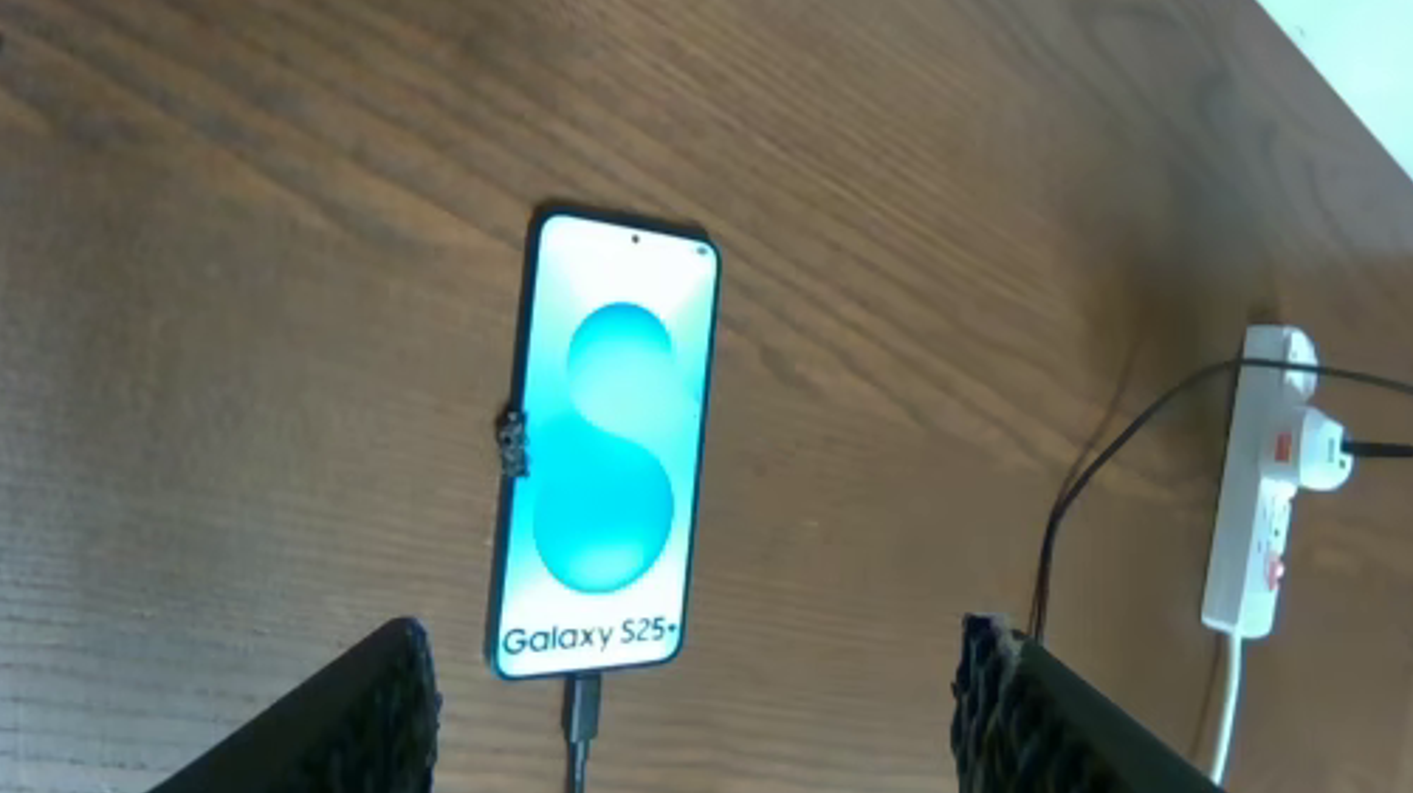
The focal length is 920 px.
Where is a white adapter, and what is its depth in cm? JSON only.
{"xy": [1284, 447], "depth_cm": 57.0}
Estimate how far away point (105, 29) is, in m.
0.236
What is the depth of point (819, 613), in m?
0.394
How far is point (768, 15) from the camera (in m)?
0.366
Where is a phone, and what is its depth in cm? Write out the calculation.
Location: (621, 269)
Opposite edges: (581, 668), (628, 216)
Size in pixels = √((628 − 581)² + (668 − 216)²) = 454 px
Actual size ≈ 15.8 cm
Depth = focal length × actual size ÷ size in pixels = 920 × 15.8 ÷ 454 = 32.0 cm
